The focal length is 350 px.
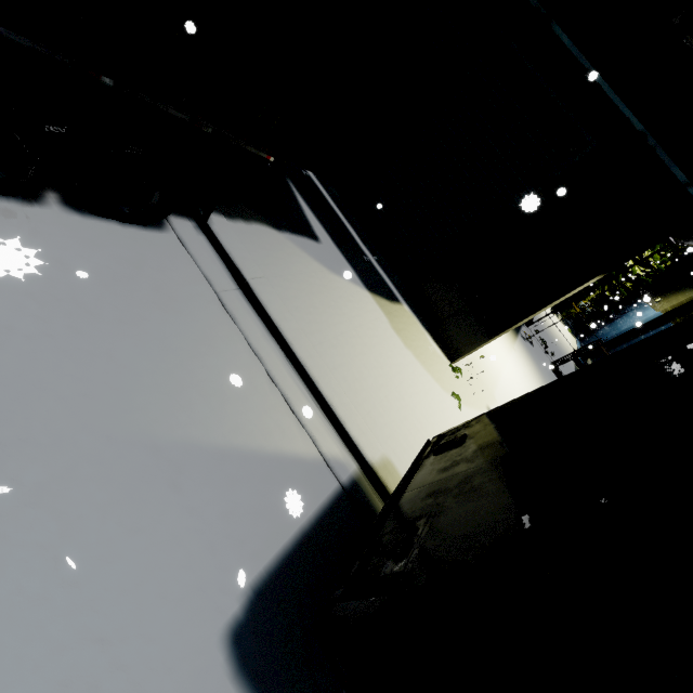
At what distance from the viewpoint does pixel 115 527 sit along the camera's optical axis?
2.72 meters

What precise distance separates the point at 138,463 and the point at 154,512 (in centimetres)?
44

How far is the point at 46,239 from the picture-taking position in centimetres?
354

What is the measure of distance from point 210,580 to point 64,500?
132 centimetres

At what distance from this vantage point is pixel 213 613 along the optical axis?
285 cm

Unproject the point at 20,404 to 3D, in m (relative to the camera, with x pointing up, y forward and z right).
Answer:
(-0.45, 2.72, -2.56)

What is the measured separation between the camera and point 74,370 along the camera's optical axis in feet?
10.1

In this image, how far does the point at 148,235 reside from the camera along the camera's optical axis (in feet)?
14.6

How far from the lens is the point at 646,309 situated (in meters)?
25.5

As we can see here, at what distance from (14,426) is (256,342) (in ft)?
8.10

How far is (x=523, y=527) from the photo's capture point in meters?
1.79

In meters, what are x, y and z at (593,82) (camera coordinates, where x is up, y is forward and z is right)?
(4.38, 5.76, 4.11)

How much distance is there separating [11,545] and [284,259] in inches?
180

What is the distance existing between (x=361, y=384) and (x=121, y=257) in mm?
3528

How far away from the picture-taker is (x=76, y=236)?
3.77 metres

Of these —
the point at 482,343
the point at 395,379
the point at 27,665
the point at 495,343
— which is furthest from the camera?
the point at 495,343

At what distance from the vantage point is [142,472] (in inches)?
119

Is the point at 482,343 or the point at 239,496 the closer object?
the point at 239,496

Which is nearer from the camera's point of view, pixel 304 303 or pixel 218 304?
pixel 218 304

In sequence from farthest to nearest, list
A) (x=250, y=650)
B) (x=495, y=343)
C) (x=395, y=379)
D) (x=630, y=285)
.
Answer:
(x=630, y=285), (x=495, y=343), (x=395, y=379), (x=250, y=650)

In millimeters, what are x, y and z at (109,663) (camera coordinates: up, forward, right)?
(-2123, 2322, -1586)

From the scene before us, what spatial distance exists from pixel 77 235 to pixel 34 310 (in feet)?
3.65
